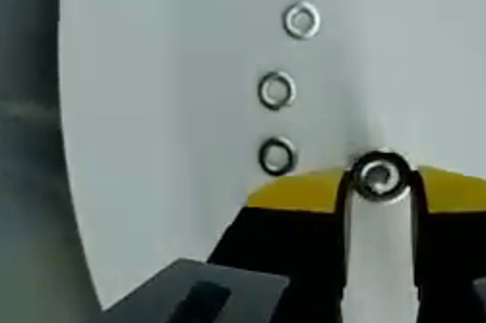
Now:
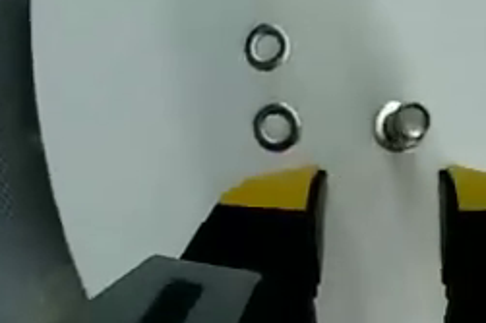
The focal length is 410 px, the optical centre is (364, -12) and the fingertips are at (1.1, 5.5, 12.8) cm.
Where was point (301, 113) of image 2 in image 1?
[298, 148]
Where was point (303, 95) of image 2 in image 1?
[302, 134]
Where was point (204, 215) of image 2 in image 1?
[230, 218]
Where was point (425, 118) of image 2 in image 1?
[400, 167]
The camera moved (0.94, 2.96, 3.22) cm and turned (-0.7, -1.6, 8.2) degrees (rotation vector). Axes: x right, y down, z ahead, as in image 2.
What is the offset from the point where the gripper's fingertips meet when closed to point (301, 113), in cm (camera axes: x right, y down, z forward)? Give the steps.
In image 1: (298, 148)
Lens distortion: too large to triangulate
Depth: about 15.6 cm
Right of the camera: about -2.5 cm
Down from the camera: about 4.9 cm
Offset = (right, down, depth) - fingertips = (-2.5, 4.9, 15.6) - (1.1, 5.5, 12.8) = (-3.6, -0.6, 2.8) cm
Would the fingertips close on that exact spot? no
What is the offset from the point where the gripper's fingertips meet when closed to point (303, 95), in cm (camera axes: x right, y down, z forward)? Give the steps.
In image 1: (302, 134)
Lens distortion: too large to triangulate
Depth: about 15.9 cm
Right of the camera: about -2.5 cm
Down from the camera: about 4.3 cm
Offset = (right, down, depth) - fingertips = (-2.5, 4.3, 15.9) - (1.1, 5.5, 12.8) = (-3.6, -1.2, 3.1) cm
Would the fingertips close on that exact spot? no
